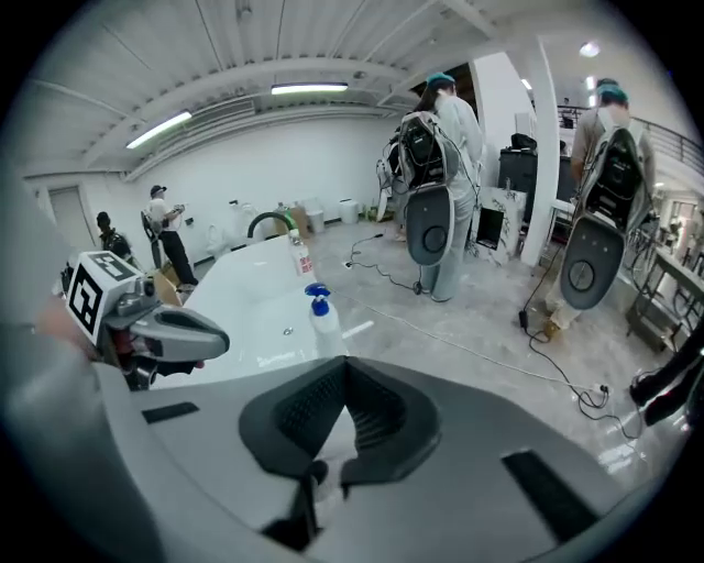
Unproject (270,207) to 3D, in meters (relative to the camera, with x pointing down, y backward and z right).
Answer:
(-1.603, -3.405, -1.839)

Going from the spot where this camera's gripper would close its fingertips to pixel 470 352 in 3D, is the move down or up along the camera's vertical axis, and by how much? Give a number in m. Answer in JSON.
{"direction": "down", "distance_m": 0.405}

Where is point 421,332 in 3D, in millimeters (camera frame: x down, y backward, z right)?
(372, -1042, 478)

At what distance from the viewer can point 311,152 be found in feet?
10.662

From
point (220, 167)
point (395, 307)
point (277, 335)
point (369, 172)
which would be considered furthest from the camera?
point (369, 172)

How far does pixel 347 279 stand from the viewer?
172.8cm

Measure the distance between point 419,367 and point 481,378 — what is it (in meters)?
0.360

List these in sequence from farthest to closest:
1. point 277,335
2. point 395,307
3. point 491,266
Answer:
point 491,266 → point 395,307 → point 277,335

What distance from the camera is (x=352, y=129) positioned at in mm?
3285

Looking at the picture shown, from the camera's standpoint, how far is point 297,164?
3259 mm

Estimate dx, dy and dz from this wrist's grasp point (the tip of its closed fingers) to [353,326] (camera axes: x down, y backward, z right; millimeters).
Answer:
(301, -1079, 27)

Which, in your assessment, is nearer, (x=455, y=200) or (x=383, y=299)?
(x=455, y=200)

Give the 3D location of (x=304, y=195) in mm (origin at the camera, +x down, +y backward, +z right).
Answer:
(-1930, -3582, -1093)

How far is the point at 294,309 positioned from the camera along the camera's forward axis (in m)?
1.286

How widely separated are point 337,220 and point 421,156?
3.434 meters

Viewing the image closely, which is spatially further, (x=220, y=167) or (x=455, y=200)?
(x=220, y=167)

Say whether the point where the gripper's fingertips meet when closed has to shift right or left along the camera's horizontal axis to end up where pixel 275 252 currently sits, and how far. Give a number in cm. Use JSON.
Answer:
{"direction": "left", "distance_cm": 63.7}

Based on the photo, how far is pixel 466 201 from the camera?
0.800m

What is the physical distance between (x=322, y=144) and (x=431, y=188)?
3768 millimetres

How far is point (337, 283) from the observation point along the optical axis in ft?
5.607

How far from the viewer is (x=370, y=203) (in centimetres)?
422.3

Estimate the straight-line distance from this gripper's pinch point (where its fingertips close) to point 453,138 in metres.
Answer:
1.084

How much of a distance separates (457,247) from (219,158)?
4.570 m

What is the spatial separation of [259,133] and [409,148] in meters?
3.819

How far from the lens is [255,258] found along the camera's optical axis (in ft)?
4.316

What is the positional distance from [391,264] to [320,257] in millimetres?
1005

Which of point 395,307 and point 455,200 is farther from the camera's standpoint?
point 395,307
